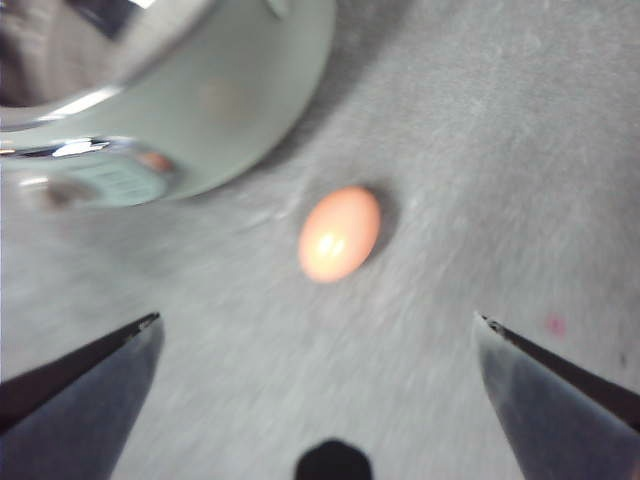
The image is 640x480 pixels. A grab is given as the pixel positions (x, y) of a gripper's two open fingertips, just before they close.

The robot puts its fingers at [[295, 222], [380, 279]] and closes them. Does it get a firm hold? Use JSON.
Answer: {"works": true}

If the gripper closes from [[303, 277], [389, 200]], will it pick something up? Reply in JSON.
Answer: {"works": true}

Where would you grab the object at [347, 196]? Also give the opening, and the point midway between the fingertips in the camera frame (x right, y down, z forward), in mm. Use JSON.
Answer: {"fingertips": [[307, 208], [384, 269]], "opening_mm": 64, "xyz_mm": [11, 0, 284]}

